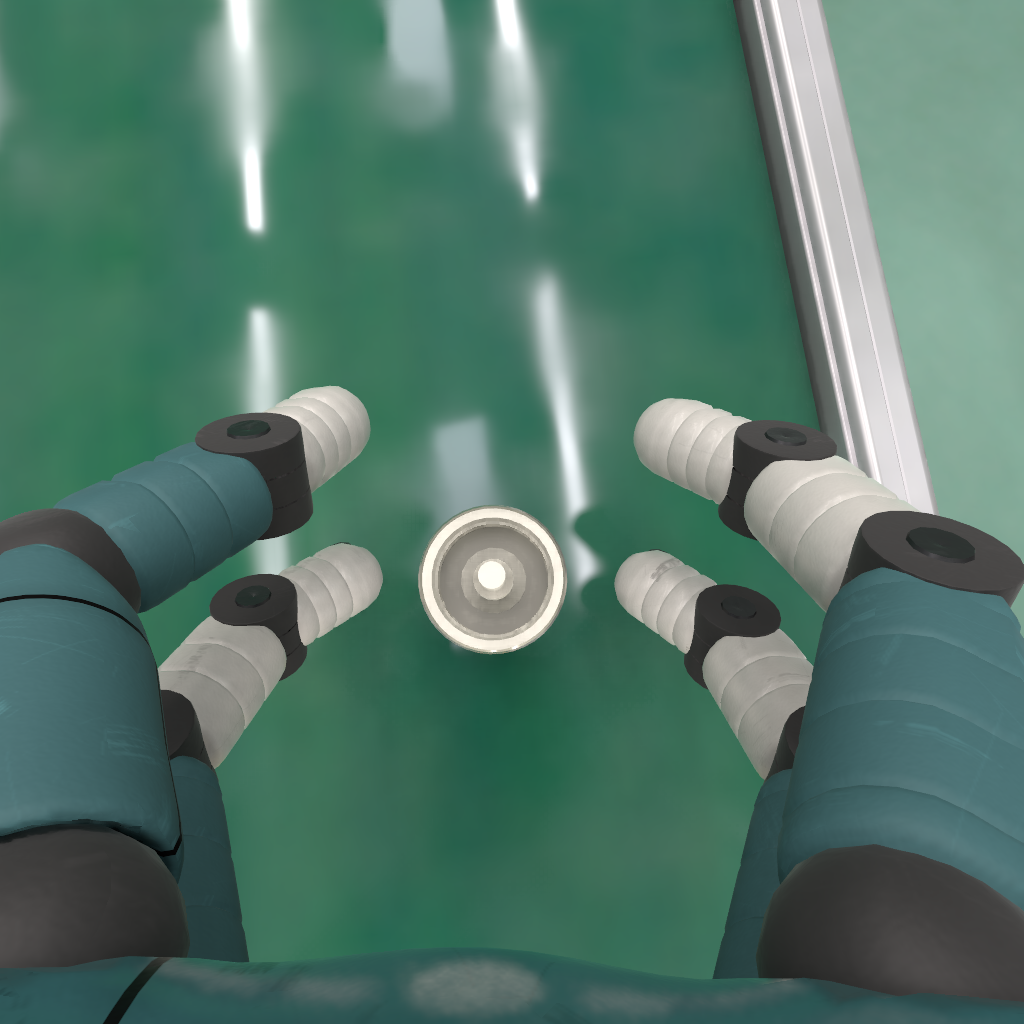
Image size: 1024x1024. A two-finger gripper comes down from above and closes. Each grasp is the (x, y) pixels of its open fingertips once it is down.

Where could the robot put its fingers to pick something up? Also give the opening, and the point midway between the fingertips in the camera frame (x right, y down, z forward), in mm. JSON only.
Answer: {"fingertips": [[397, 623], [590, 545]], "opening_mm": 54, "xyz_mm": [-4, 19, 164]}

